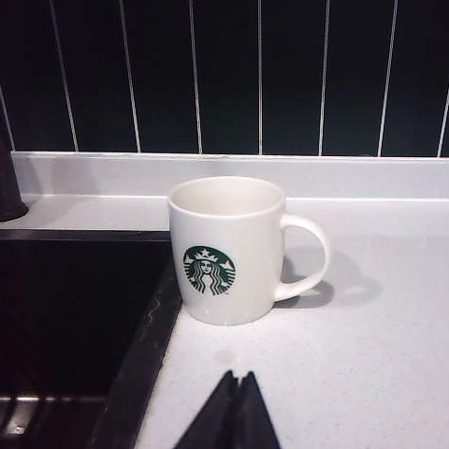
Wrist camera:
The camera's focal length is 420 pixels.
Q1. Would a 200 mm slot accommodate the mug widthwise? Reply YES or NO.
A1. YES

